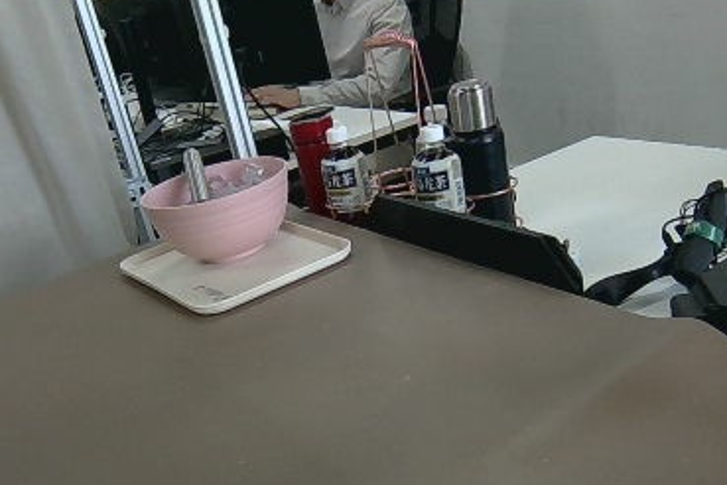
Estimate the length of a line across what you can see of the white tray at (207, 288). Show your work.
Actual span ≈ 26.8 cm
Edge pixels: (150, 285), (349, 249)
Apparent span = √((349 − 150)² + (285 − 249)²) = 202 px
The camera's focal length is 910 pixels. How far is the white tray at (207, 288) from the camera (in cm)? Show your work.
Distance from the camera = focal length × actual span ÷ apparent span = 910 × 26.8 ÷ 202 = 120.7 cm
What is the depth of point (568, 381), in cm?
74.3
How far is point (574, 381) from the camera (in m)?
0.74
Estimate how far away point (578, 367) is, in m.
0.76
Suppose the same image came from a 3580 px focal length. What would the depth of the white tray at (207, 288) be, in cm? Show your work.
Distance from the camera = focal length × actual span ÷ apparent span = 3580 × 26.8 ÷ 202 = 475.0 cm
